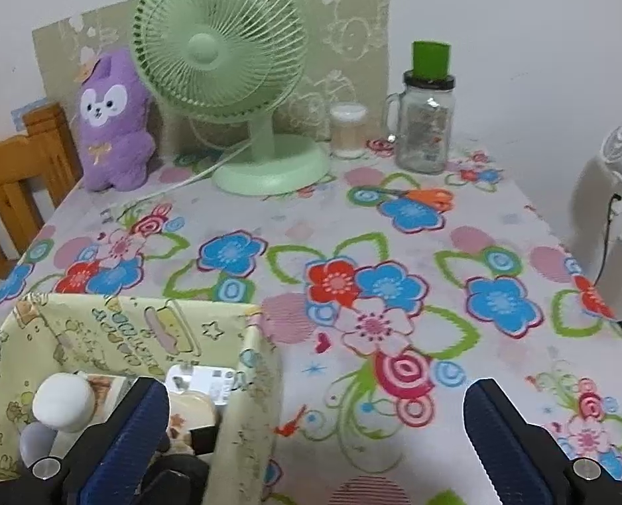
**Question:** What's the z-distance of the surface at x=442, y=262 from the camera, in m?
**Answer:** 0.410 metres

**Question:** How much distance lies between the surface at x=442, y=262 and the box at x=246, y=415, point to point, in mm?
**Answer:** 286 millimetres

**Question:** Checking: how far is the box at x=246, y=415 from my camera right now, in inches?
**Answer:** 7.5 inches

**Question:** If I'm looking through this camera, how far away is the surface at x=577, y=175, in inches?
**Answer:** 28.6 inches

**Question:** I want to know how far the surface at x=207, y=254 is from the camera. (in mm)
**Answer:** 445 millimetres

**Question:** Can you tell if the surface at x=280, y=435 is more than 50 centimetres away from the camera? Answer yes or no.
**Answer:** no

